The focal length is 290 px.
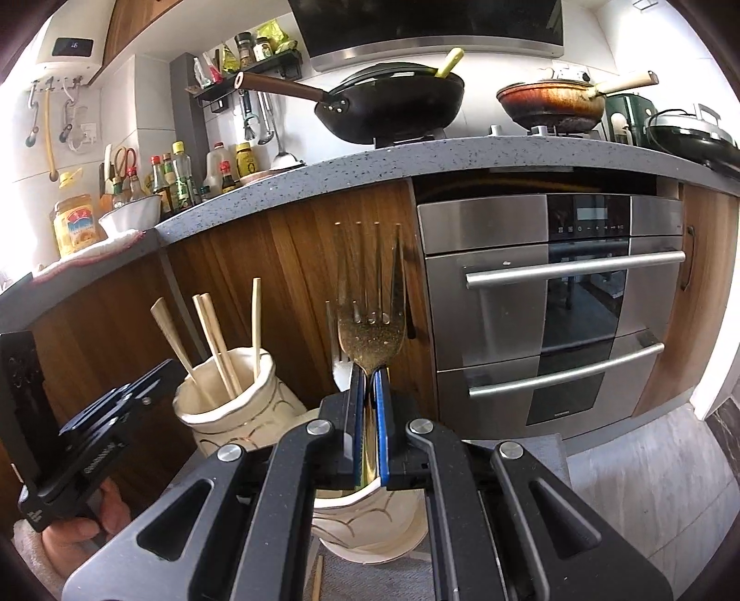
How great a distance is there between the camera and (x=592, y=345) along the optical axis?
0.426 meters

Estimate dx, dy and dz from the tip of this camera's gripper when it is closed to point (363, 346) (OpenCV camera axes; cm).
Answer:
(-0.2, -1.7, 0.0)

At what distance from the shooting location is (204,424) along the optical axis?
14.0cm

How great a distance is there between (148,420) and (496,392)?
0.612 m

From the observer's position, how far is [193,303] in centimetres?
49.3

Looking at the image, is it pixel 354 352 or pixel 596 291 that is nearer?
pixel 354 352

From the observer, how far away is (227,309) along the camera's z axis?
48.6 cm

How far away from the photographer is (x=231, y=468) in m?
0.059

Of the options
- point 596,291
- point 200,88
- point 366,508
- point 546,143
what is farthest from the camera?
point 200,88

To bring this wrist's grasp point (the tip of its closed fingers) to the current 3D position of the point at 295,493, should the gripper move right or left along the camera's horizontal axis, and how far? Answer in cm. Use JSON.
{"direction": "left", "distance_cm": 1.7}

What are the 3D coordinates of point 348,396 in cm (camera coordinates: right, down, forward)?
(-0.7, 3.2, 9.5)

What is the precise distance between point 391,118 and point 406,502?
59.8 cm

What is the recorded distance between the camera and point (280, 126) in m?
0.823

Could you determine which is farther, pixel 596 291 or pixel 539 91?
pixel 539 91

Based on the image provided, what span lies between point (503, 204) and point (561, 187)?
4.83 inches

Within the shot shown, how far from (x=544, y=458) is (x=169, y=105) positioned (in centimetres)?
139.2

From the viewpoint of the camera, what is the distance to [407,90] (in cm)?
42.5

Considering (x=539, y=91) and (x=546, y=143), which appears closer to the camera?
(x=546, y=143)

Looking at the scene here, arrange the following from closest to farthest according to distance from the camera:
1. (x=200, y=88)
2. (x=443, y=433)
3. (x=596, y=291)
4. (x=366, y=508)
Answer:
(x=443, y=433) < (x=366, y=508) < (x=596, y=291) < (x=200, y=88)

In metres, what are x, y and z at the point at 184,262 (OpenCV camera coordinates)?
(-0.345, -0.077, 0.455)

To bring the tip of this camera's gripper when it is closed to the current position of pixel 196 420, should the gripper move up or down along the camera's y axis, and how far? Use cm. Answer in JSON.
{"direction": "down", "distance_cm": 3.5}

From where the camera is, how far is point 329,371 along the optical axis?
51.5cm

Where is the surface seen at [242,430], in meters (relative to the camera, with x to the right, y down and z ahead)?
(-0.078, 0.079, 0.153)

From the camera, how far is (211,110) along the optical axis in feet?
2.547

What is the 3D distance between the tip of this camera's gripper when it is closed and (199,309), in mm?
159

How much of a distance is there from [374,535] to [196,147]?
1.160 metres

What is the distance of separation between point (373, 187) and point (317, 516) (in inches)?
14.62
